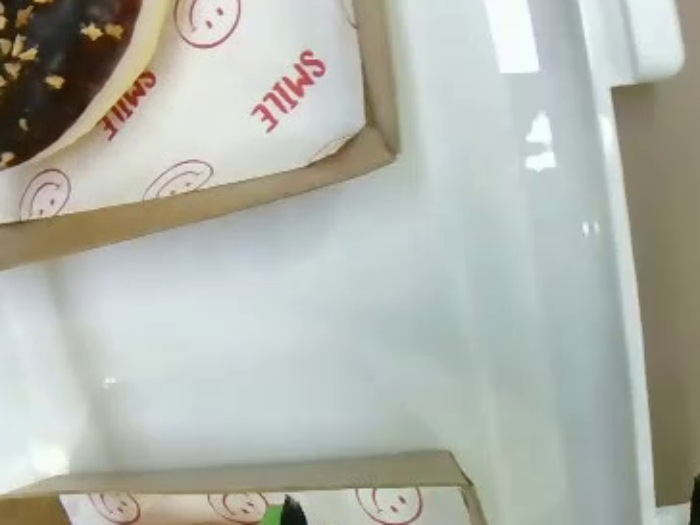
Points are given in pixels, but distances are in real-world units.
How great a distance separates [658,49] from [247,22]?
0.298ft

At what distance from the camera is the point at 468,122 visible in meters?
0.151

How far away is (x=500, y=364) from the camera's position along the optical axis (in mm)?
162

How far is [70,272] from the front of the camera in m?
0.181

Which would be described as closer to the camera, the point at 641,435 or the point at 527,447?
the point at 641,435

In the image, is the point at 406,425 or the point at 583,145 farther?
the point at 406,425

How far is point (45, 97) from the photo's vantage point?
0.137 m

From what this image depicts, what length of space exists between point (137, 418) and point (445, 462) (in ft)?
0.283

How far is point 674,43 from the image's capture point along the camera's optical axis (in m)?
0.121

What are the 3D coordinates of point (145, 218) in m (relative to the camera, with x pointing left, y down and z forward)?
(0.044, -0.010, 0.146)

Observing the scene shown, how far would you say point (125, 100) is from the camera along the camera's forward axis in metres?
0.163

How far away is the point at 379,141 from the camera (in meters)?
0.143

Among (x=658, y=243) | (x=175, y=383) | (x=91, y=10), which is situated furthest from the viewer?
(x=175, y=383)

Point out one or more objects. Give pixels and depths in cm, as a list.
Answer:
- shallow brown cardboard boat [208, 477]: 17.9 cm

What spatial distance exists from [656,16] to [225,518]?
0.158 m

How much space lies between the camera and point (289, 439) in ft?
0.585

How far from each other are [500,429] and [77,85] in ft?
0.415

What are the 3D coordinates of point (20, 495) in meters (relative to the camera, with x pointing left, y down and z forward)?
(0.100, 0.067, 0.185)
